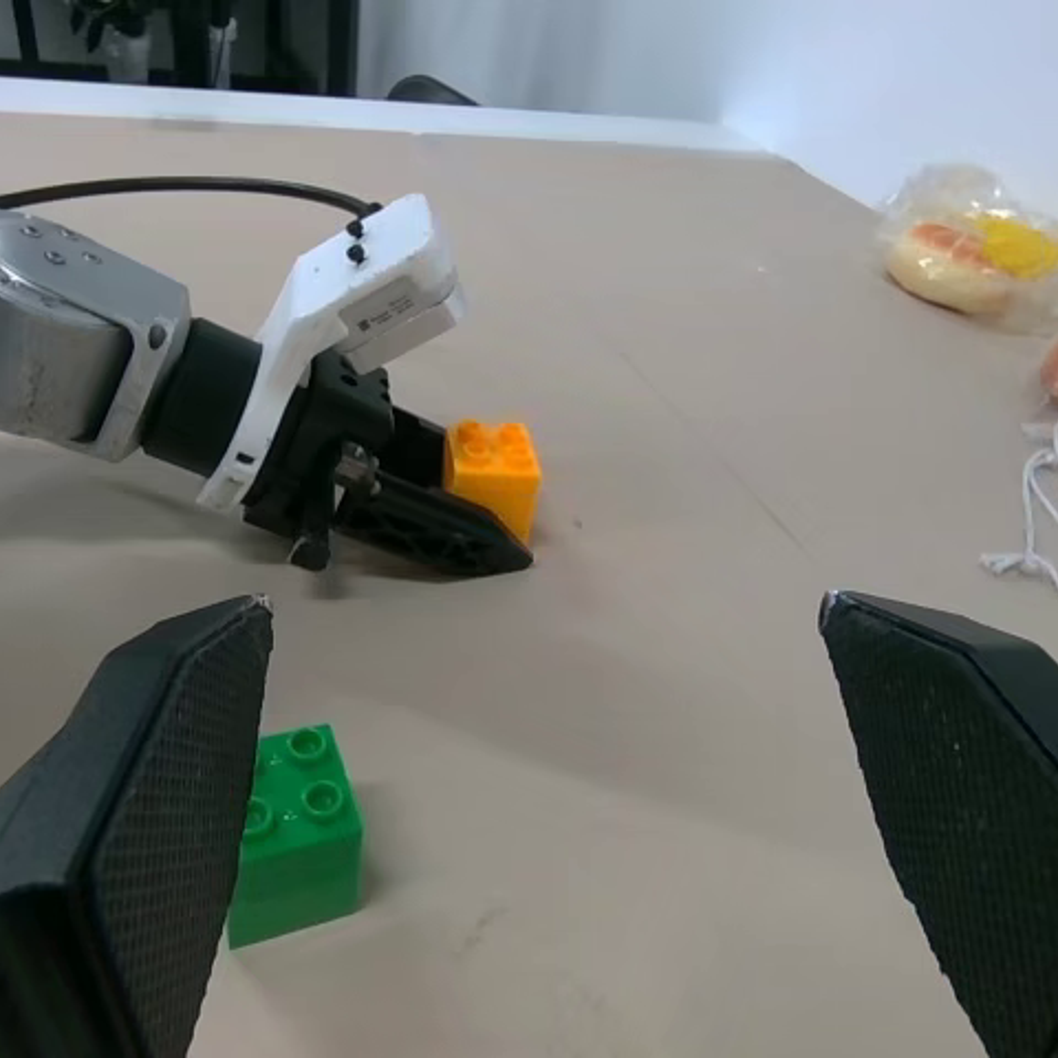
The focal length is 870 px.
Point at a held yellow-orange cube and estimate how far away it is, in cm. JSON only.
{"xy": [494, 474], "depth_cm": 31.0}
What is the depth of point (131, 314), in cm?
25.1
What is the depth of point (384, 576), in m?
0.31
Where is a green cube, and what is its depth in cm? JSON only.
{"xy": [296, 829], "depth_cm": 19.3}
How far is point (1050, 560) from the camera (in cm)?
37.8
